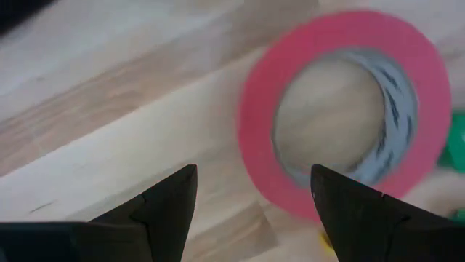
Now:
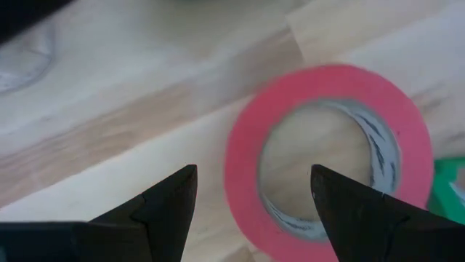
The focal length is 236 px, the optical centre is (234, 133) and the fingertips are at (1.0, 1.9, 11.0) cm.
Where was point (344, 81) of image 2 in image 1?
[367, 29]
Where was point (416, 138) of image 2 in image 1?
[437, 90]
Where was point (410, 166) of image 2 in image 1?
[426, 119]
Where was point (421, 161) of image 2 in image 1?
[438, 113]
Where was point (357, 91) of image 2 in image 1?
[380, 40]
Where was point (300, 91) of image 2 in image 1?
[319, 41]
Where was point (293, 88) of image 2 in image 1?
[311, 38]
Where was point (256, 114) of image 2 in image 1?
[272, 69]
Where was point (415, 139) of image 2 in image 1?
[436, 91]
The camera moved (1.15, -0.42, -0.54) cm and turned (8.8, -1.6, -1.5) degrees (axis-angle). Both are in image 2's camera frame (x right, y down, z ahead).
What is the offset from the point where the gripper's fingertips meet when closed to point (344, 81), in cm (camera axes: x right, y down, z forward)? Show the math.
Match in image 1: (367, 29)
Lens distortion: small
Corrected for the turn = (367, 29) rotated by (-8.8, 1.6, 1.5) degrees = (371, 72)
Shift in x = 371 - 344 = 27 px
Pixels from centre = 371 - 234 = 137 px
Depth = (focal length * move right - pixels from centre * move ahead) / shift = (236 * 1.15 - 137 * (-0.54)) / 27 = (271.4 - (-73.98)) / 27 = 345.38 / 27 = 12.8 cm
Right of the camera = (x - centre x) * depth / focal length = (344 - 234) * 12.8 / 236 = 6.0 cm
Down from the camera = (y - centre y) * depth / focal length = (81 - 133) * 12.8 / 236 = -2.8 cm
From the fingertips = (right, down, depth) - fingertips = (6.0, -2.8, 12.8) - (1.0, 1.9, 11.0) = (5.0, -4.7, 1.8) cm
If I closed now, would that point be between the fingertips? no
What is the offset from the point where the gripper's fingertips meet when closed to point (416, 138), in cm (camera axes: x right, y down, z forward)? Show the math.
Match in image 1: (437, 90)
Lens distortion: small
Corrected for the turn = (437, 90) rotated by (-8.8, 1.6, 1.5) degrees = (446, 132)
Shift in x = 446 - 416 = 30 px
Pixels from centre = 446 - 234 = 212 px
Depth = (focal length * move right - pixels from centre * move ahead) / shift = (236 * 1.15 - 212 * (-0.54)) / 30 = (271.4 - (-114.48)) / 30 = 385.88 / 30 = 12.9 cm
Right of the camera = (x - centre x) * depth / focal length = (416 - 234) * 12.9 / 236 = 9.9 cm
Down from the camera = (y - centre y) * depth / focal length = (138 - 133) * 12.9 / 236 = 0.3 cm
From the fingertips = (right, down, depth) - fingertips = (9.9, 0.3, 12.9) - (1.0, 1.9, 11.0) = (8.9, -1.6, 1.9) cm
If I closed now, would that point be between the fingertips? no
